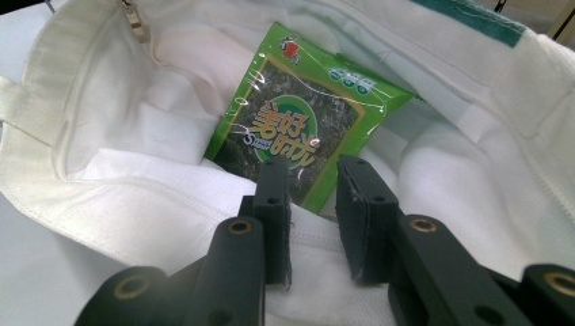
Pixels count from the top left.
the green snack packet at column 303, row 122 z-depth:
20 cm.
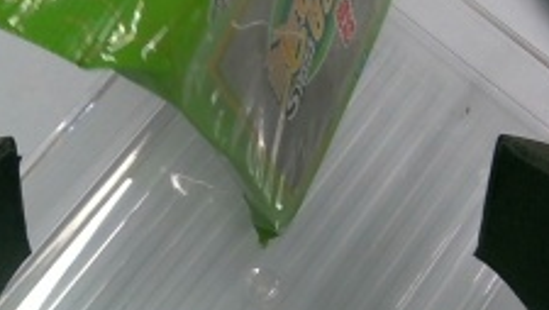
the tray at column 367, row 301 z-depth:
22 cm.
